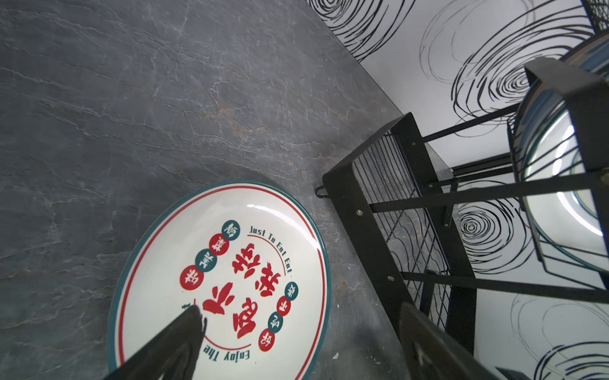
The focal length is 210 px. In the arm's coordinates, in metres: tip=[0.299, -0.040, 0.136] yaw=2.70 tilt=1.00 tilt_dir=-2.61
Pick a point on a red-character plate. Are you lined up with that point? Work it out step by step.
Red-character plate: at (231, 252)
Spot straight below the gripper: (209, 287)
Gap right in the picture ≈ 0.018 m
Gap up in the picture ≈ 0.028 m
Picture right, in the arm's axes = (cos(yaw), sin(yaw)) = (cos(2.70), sin(2.70)) = (-0.904, 0.427)
Picture up, in the arm's axes = (-sin(yaw), cos(yaw)) = (-0.427, -0.904)
Move = gap right * picture right + gap up * picture up = 0.018 * (-0.904, 0.427) + 0.028 * (-0.427, -0.904) = (-0.028, -0.018) m
Target = tip + move = (0.299, -0.040) + (-0.028, -0.018) = (0.271, -0.058) m
Length of the move = sqrt((-0.028)^2 + (-0.018)^2) = 0.033 m
Lined up (within 0.02 m)? 0.033 >= 0.02, so no
